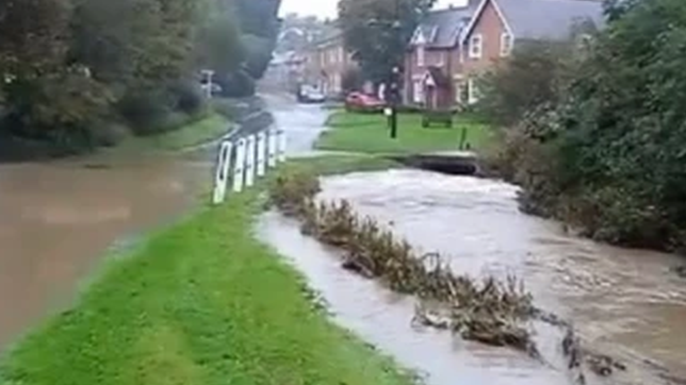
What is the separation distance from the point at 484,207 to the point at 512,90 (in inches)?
356

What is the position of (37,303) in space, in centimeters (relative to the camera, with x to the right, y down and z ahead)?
(-298, 108, 1178)

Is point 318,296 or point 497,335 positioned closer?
point 497,335

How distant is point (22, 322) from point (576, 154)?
12.6 m

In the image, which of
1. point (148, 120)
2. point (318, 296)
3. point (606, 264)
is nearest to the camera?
point (318, 296)

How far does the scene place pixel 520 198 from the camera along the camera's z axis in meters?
23.7

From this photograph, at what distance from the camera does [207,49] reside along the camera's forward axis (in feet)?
179

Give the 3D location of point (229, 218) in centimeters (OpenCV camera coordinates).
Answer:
(-179, 40, 1892)

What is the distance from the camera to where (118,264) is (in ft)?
45.2

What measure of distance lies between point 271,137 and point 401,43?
40447 millimetres

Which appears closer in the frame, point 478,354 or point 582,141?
point 478,354

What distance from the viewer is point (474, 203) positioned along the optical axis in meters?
24.5

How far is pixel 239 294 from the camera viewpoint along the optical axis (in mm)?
11681

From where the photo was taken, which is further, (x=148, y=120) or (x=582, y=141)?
(x=148, y=120)

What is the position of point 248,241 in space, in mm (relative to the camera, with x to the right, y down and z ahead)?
(-1289, 668, 16368)

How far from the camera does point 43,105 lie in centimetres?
3184

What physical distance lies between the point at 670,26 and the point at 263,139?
14.7 metres

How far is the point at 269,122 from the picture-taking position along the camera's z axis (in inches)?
2216

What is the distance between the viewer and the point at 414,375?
9424 millimetres

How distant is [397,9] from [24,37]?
150 ft

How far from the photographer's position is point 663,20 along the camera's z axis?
19.1 m

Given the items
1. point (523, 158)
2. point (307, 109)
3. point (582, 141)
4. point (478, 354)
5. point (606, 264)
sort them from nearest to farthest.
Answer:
1. point (478, 354)
2. point (606, 264)
3. point (582, 141)
4. point (523, 158)
5. point (307, 109)

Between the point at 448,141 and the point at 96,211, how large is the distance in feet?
79.3
